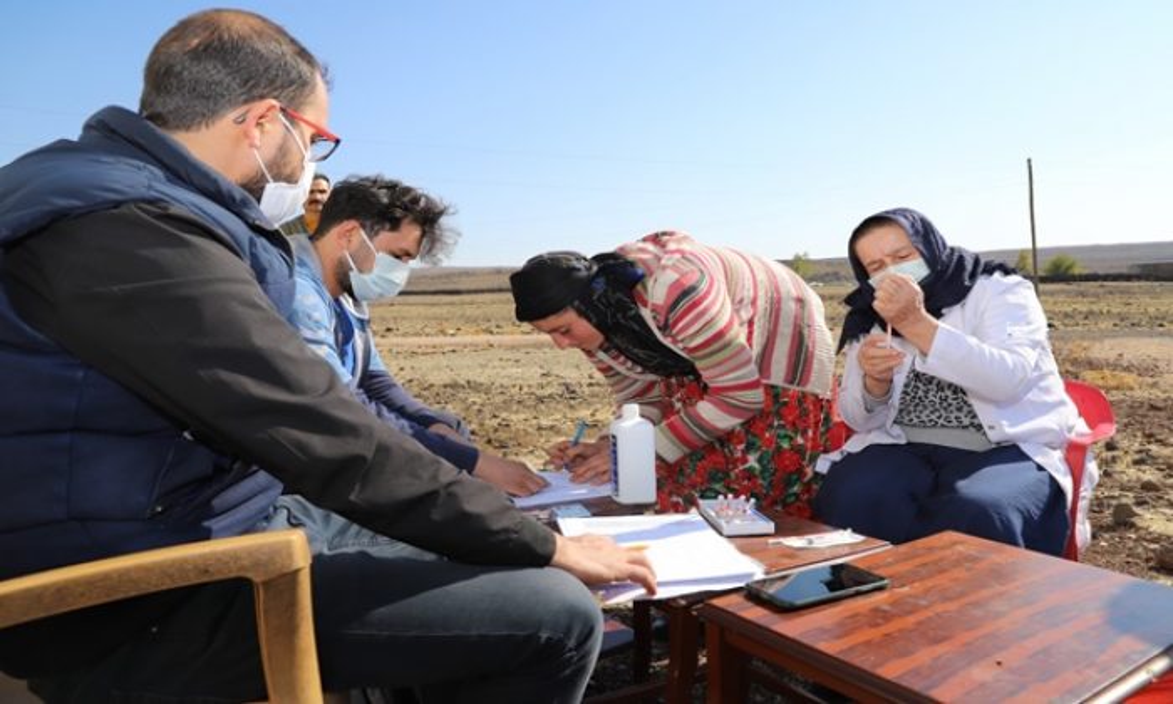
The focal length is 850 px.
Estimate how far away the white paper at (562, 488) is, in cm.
276.2
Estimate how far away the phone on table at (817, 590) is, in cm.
172.8
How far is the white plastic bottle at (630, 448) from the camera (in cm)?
259.0
